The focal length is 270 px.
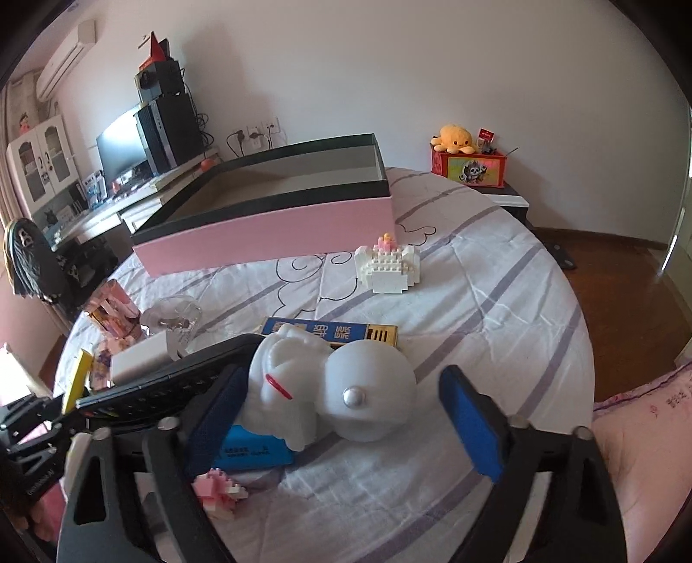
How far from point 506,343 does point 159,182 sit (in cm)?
116.8

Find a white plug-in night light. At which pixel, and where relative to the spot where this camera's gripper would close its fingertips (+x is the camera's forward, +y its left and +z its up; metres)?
(337, 398), offset (-0.033, 0.002, -0.002)

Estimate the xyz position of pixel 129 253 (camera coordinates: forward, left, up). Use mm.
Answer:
(1768, 1850, 378)

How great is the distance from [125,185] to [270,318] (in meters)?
1.858

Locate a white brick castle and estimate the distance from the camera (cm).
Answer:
[386, 264], 16.8 cm

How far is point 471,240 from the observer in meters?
0.209

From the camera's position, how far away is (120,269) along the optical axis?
0.305 m

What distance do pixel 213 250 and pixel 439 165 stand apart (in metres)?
1.109

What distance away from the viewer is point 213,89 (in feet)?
3.119

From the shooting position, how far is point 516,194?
950 mm

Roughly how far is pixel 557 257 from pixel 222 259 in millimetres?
1674

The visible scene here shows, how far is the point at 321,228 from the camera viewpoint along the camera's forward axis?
0.700 feet

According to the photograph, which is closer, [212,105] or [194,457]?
[194,457]

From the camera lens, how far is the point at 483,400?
0.077 meters

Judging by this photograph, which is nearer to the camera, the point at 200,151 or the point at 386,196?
the point at 386,196

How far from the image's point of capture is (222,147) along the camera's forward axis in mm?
1186

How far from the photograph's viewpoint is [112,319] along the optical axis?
0.167 m

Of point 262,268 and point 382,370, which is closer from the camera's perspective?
point 382,370

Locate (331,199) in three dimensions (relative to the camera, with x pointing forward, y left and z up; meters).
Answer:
(0.197, 0.007, 0.075)
